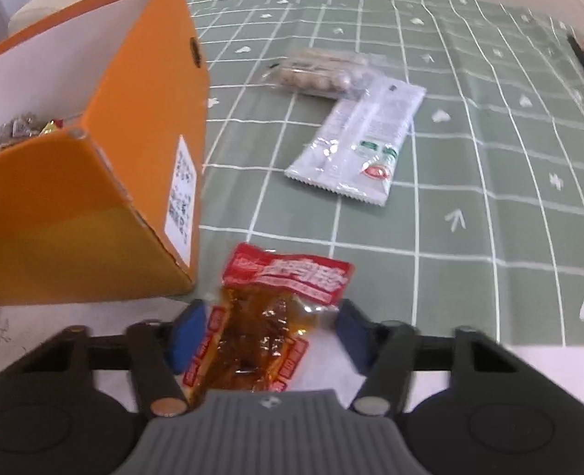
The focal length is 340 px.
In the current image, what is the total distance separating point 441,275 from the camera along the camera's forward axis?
17.3cm

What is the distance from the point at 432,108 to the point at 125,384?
278 millimetres

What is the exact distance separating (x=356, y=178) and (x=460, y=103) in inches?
5.17

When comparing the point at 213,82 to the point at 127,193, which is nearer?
the point at 127,193

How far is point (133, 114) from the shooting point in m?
0.12

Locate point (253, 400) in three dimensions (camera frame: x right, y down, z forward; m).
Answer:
(-0.006, 0.028, 0.055)

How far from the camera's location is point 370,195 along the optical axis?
0.648 feet

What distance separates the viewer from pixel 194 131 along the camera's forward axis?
219 millimetres

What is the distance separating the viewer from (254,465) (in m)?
0.04

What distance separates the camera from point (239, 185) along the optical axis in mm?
219

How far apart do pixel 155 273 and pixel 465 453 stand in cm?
14.9

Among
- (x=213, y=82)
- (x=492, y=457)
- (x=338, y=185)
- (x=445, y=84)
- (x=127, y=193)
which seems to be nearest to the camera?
(x=492, y=457)

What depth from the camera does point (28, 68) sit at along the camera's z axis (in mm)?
230

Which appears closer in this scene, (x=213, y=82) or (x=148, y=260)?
(x=148, y=260)

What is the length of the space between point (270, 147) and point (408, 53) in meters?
0.19

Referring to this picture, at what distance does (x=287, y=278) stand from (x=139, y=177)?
0.230 ft

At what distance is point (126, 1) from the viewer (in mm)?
208

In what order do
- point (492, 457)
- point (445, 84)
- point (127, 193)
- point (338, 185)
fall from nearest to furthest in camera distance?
point (492, 457), point (127, 193), point (338, 185), point (445, 84)

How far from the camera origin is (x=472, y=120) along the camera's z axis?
23.4 centimetres

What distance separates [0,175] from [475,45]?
424mm

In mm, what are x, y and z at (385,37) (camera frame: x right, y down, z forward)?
(103, -211, 317)

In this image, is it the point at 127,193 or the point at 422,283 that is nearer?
the point at 127,193

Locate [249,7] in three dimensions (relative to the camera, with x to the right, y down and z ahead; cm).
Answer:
(-5.5, -32.0, 40.4)
